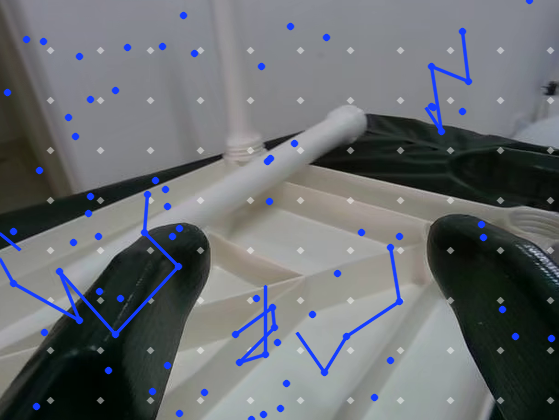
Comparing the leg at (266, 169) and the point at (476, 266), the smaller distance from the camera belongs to the point at (476, 266).
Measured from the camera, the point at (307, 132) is 16.2 in away.
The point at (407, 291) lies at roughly 10.6 in from the camera.
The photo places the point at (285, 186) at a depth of 15.9 in.
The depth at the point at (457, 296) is 3.5 in.
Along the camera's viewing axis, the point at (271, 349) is 9.3 in out.
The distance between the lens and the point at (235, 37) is 15.9 in.
